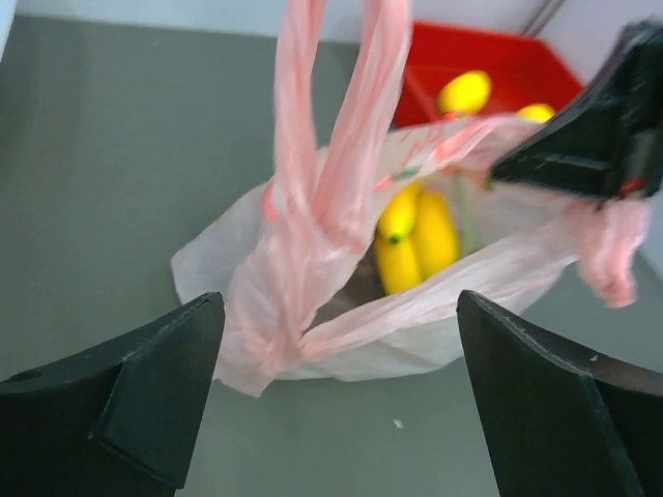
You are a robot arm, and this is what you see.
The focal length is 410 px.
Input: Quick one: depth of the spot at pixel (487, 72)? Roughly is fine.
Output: about 81 centimetres
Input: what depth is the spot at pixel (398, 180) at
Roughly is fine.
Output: about 25 centimetres
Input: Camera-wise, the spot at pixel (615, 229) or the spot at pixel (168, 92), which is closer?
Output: the spot at pixel (615, 229)
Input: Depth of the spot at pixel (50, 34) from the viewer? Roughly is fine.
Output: about 49 centimetres
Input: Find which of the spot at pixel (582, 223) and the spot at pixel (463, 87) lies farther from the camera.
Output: the spot at pixel (463, 87)
